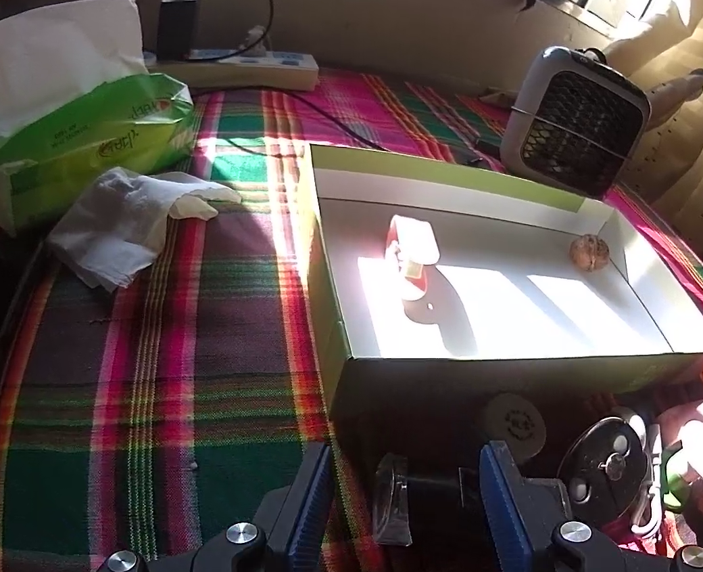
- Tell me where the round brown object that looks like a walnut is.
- In the open shallow box
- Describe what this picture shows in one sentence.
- A gripper reaches over a colorful plaid cloth holding an open shallow box with a walnut-like brown object and a small pinkish-white item inside, surrounded by a tissue pack, a power strip, a small grey heater- or fan-like device and other small items.
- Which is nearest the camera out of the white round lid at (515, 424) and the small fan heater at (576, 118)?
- the white round lid
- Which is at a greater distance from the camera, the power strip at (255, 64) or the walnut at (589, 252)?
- the power strip
